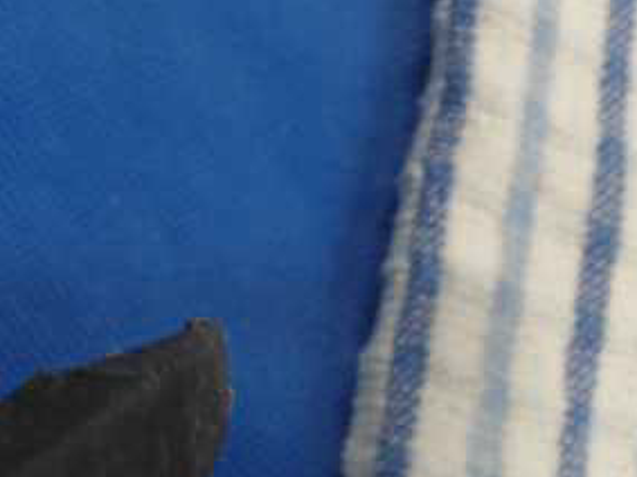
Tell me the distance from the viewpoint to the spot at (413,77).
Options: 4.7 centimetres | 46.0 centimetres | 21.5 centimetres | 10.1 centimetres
21.5 centimetres
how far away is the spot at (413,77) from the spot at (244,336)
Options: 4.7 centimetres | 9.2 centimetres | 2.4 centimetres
4.7 centimetres
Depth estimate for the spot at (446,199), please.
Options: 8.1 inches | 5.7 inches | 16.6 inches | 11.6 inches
8.1 inches
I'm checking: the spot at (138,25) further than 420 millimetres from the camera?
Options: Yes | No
No
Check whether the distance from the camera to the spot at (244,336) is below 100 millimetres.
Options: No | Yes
No
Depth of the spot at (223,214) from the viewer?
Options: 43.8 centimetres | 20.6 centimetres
20.6 centimetres
